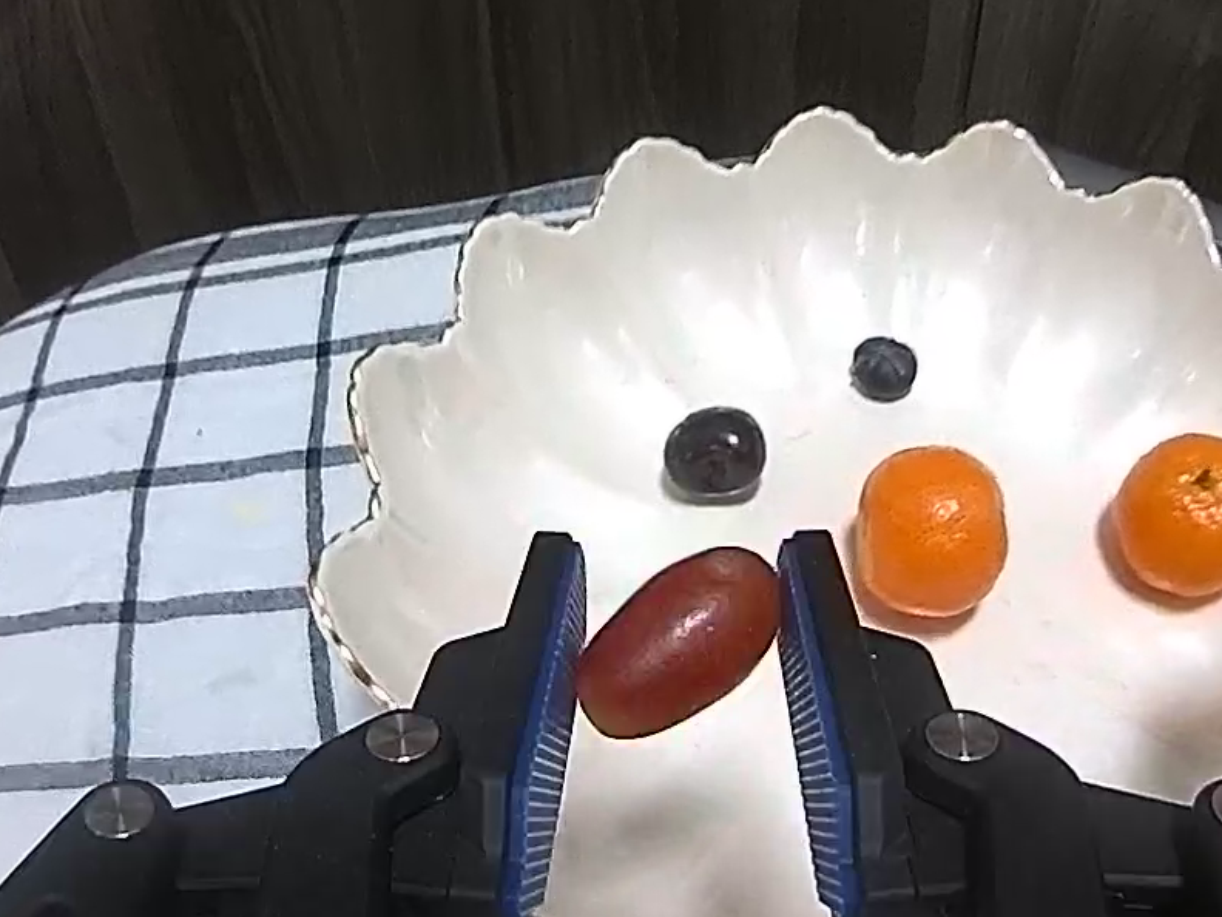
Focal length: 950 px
[INFO] grip width for the red oblong fruit at (693,630): 0.016 m
[INFO] the white scalloped bowl at (1079,331) vs the checked cloth at (42,595) farther: The white scalloped bowl
[INFO] distance between the red oblong fruit at (693,630) and the white scalloped bowl at (1079,331): 0.232 m
